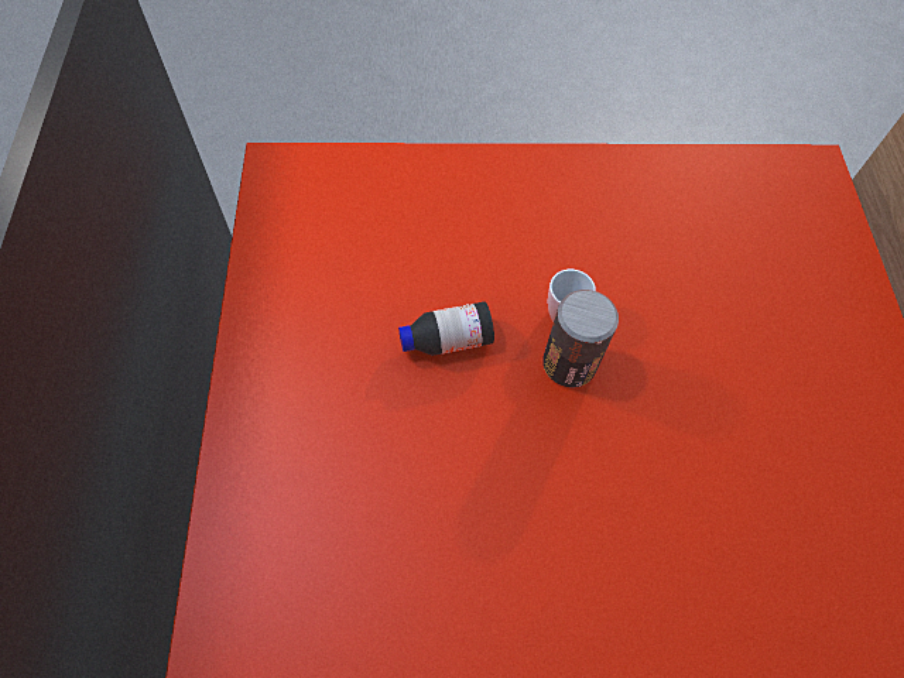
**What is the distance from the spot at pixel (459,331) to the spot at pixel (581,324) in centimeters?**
15.0

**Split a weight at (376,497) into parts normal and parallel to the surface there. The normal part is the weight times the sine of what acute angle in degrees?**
90

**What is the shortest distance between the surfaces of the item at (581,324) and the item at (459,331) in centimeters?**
6.2

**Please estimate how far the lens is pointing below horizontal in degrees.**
61

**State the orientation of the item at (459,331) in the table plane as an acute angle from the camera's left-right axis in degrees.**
13

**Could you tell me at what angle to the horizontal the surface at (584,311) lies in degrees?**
0

